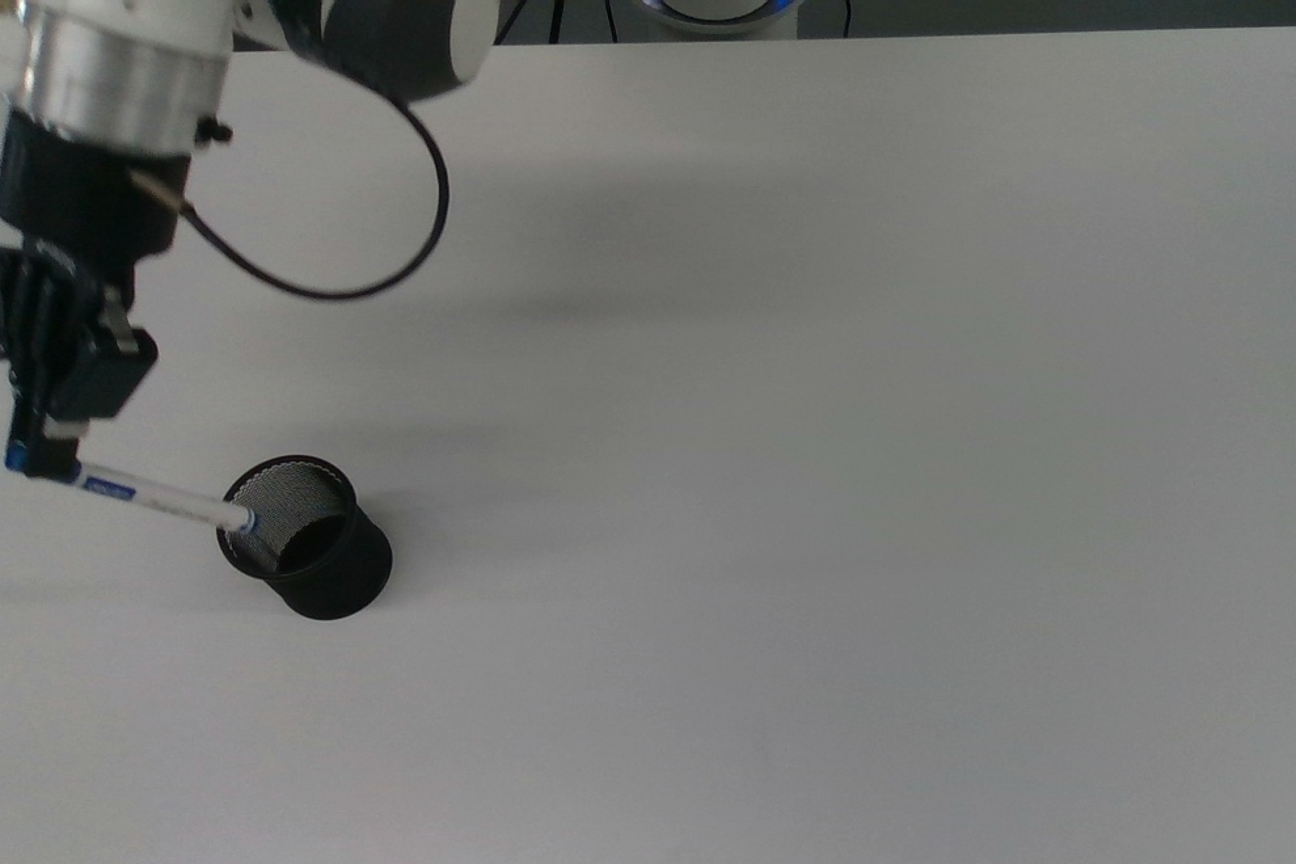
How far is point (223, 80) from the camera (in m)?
0.548
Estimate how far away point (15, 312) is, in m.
0.564
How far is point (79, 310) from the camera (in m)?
0.539
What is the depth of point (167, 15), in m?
0.504
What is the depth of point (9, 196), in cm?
52.1
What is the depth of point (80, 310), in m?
0.539
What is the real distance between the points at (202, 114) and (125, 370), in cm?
12.3
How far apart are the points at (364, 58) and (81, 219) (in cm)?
15.1
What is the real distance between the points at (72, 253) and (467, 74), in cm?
20.7
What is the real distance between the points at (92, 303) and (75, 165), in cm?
6.2
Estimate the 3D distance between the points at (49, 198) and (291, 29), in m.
0.143
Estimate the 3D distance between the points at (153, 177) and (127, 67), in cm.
5.2
